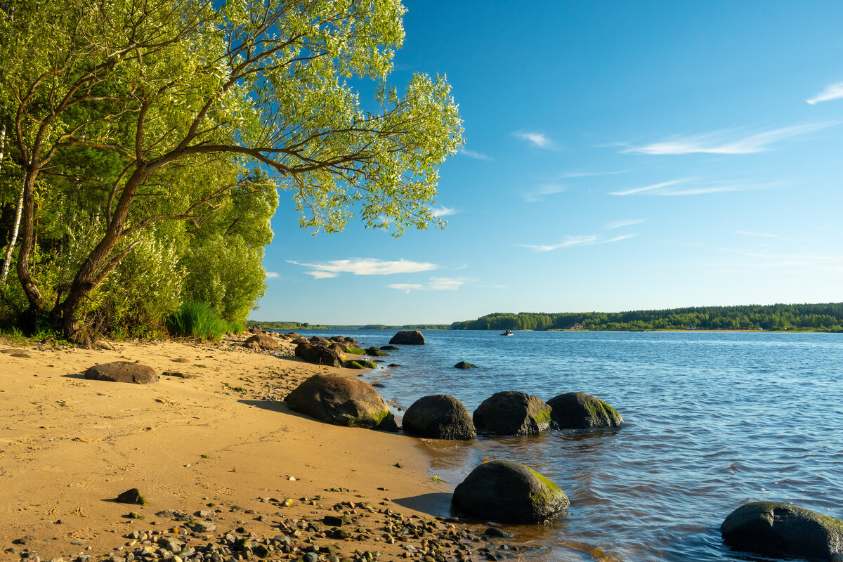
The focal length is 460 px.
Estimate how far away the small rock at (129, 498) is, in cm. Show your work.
Edge pixels: (116, 498), (147, 503)
Actual size ≈ 34.5 cm
Size in the image = sqrt((147 - 116)^2 + (503 - 498)^2) = 31 px
Depth = focal length * actual size / size in the image = 460 * 34.5 / 31 = 511.9 cm
